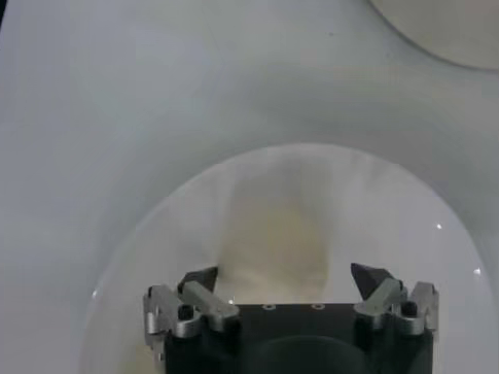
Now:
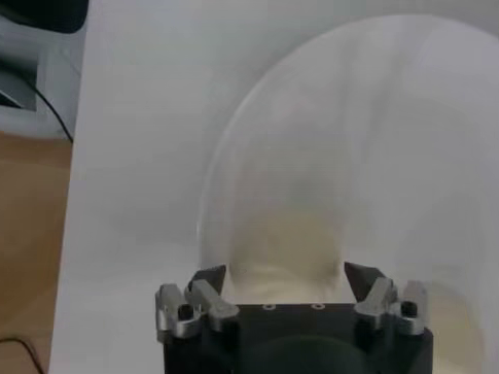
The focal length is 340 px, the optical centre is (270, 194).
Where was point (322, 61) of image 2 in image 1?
[232, 181]
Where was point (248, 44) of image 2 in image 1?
[159, 151]
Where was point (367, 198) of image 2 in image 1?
hidden
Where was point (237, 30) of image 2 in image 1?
[149, 136]
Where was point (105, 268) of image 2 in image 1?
out of view
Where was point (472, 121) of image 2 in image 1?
[385, 242]
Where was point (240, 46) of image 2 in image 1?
[150, 153]
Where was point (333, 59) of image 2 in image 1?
[244, 179]
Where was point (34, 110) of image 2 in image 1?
out of view
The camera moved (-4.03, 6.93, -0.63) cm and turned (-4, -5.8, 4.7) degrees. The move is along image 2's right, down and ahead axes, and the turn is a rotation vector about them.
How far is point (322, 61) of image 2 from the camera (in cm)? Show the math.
Same point in image 1: (232, 181)
Lens distortion: small
With the camera's turn undone = (232, 181) rotated by (4, 5.8, -4.7) degrees = (265, 159)
Shift in y = 159 - 61 = 98 px
Pixels from centre = 159 - 194 = -35 px
Depth = (focal length × move down - pixels from centre × move ahead) / shift = (340 × 6.93 - (-35) × (-0.63)) / 98 = (2356.2 - 22.05) / 98 = 2334.15 / 98 = 23.8 cm
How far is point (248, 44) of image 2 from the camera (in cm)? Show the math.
Same point in image 1: (159, 151)
Lens distortion: small
With the camera's turn undone = (159, 151) rotated by (4, 5.8, -4.7) degrees = (191, 136)
Shift in y = 136 - 44 = 92 px
Pixels from centre = 136 - 194 = -58 px
Depth = (focal length × move down - pixels from centre × move ahead) / shift = (340 × 6.93 - (-58) × (-0.63)) / 92 = (2356.2 - 36.54) / 92 = 2319.66 / 92 = 25.2 cm
